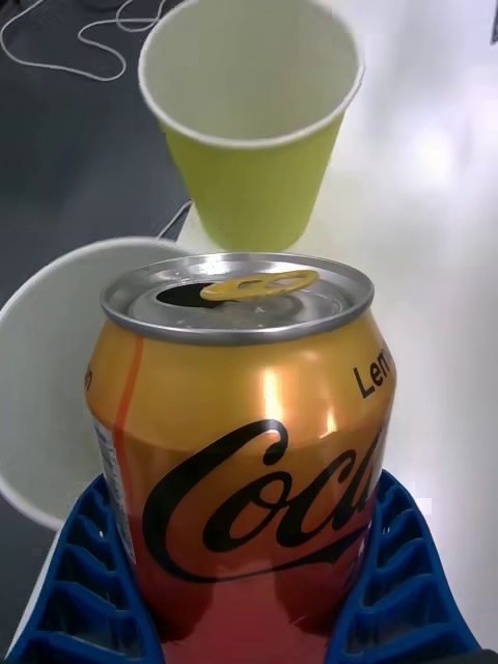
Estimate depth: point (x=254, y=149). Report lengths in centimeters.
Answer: About 33.9 cm.
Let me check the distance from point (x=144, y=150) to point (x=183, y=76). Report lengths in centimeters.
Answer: About 134.7 cm.
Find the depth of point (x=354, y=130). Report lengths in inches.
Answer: About 25.2 in.
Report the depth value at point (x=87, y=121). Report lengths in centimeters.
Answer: About 172.9 cm.
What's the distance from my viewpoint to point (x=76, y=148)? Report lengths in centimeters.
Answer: About 168.1 cm.
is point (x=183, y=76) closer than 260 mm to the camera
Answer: No.
